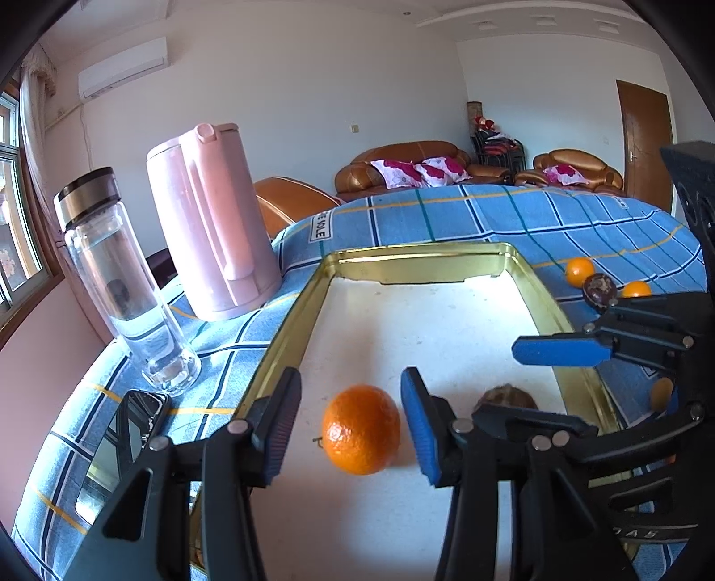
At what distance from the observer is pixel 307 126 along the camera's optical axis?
217.0 centimetres

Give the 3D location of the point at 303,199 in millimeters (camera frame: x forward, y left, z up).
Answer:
(1183, 214, 490)

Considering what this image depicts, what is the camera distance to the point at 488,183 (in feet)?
8.170

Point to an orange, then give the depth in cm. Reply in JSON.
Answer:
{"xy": [361, 429], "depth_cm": 11.4}

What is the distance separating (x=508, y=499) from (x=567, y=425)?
0.212ft

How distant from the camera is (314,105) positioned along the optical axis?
210.8 centimetres

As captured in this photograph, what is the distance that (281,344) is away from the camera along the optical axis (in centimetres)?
18.4

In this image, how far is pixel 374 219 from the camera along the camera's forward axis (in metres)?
0.381

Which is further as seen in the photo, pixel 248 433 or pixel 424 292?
pixel 424 292

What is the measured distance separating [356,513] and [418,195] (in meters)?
0.412

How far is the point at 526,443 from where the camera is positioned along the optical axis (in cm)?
6.5

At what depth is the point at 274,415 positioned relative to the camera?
3.34 inches

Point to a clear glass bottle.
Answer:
[121,286]

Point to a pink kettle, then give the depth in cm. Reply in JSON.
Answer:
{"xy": [212, 224], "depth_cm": 23.2}

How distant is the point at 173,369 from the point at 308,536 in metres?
0.191

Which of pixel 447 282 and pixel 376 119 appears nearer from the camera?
pixel 447 282

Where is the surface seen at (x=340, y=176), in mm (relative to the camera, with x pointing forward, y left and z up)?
(2470, 90, 1269)

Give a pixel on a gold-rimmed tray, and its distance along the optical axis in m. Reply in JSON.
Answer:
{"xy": [543, 291], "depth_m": 0.168}

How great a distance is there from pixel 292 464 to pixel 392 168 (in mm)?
2522

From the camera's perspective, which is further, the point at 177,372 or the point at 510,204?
the point at 510,204

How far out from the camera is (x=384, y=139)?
105.60 inches
